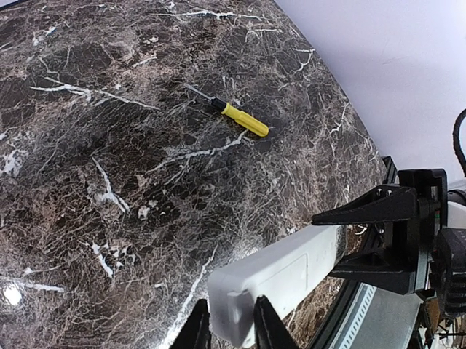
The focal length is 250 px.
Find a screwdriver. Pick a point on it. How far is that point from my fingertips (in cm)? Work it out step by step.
Where the fingertips would meet: at (232, 307), depth ≈ 9.2 cm
Screwdriver: at (238, 115), depth ≈ 35.4 cm
Forward = object depth − fingertip depth = 35.4 − 9.2 = 26.2 cm
Right of the fingertips ≈ 1.5 cm
Down from the fingertips ≈ -14.0 cm
Total distance = √(forward² + right² + down²) = √(26.2² + 1.5² + (-14.0)²) = 29.7 cm
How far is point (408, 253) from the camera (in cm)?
14.4
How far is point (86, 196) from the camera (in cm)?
23.3
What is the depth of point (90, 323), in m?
0.198
